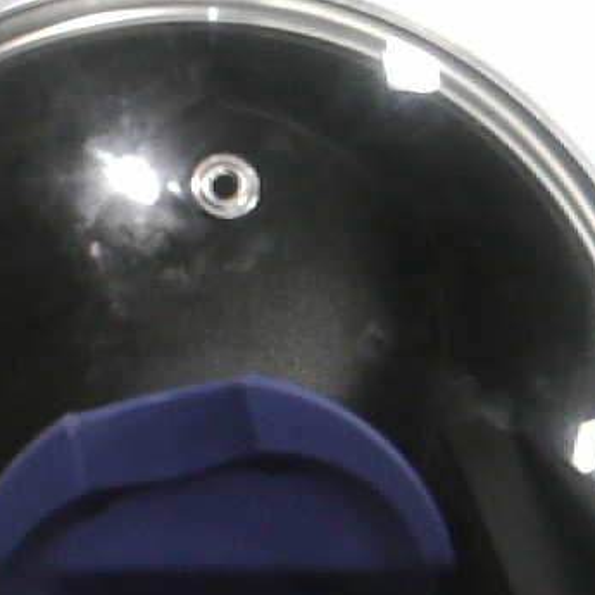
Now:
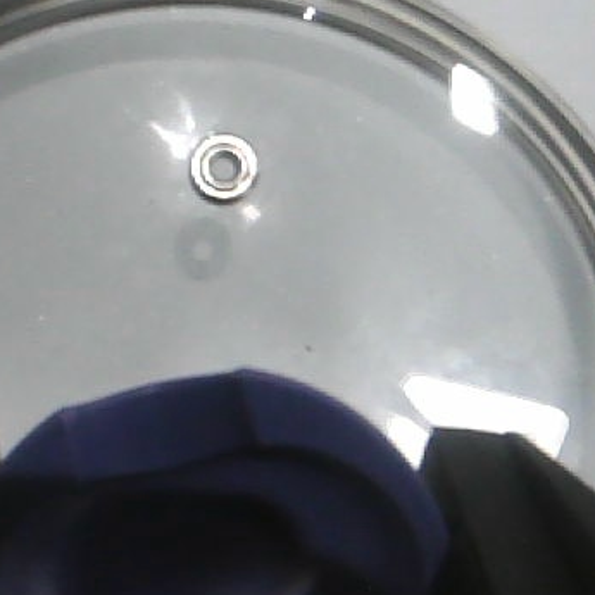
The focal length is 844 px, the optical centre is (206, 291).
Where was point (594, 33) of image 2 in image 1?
out of view
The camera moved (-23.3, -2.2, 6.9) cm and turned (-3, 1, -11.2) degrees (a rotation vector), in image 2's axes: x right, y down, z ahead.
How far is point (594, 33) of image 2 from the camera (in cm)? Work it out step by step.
Same point in image 1: out of view, so can't triangulate
Estimated depth ≈ 14.6 cm
